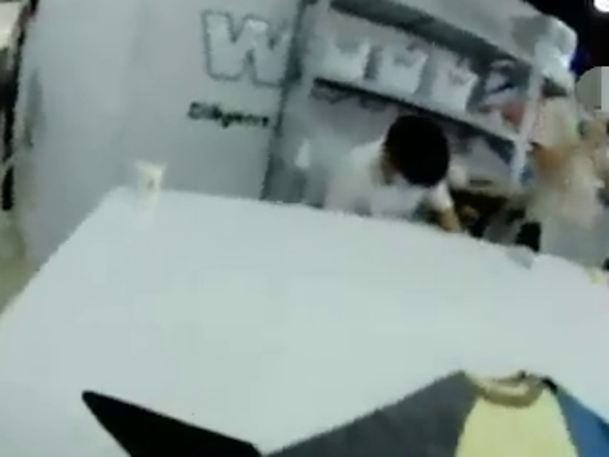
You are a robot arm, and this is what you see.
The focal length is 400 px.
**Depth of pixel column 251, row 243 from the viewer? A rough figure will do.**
Maybe 26 cm.

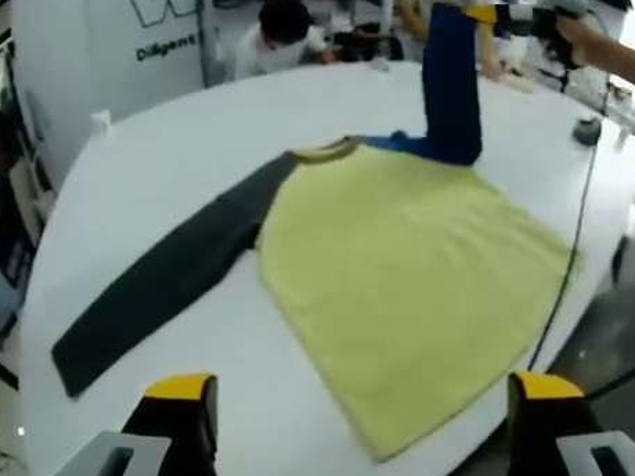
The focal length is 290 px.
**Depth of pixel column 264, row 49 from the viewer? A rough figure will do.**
Maybe 114 cm.

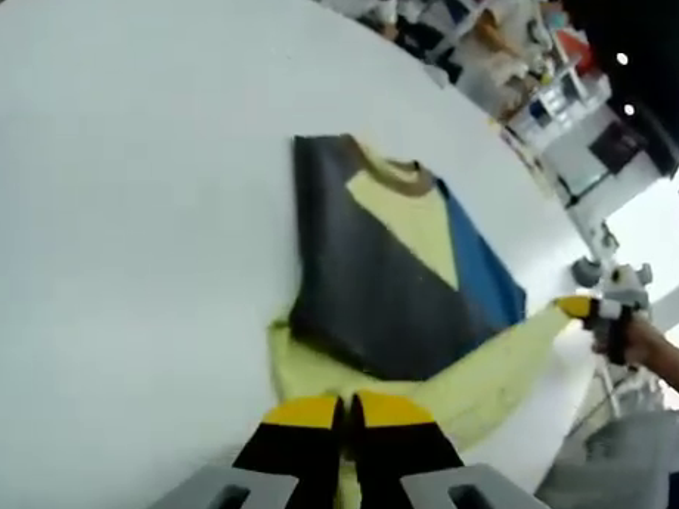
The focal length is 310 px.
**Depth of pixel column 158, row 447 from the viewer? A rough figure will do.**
Maybe 11 cm.

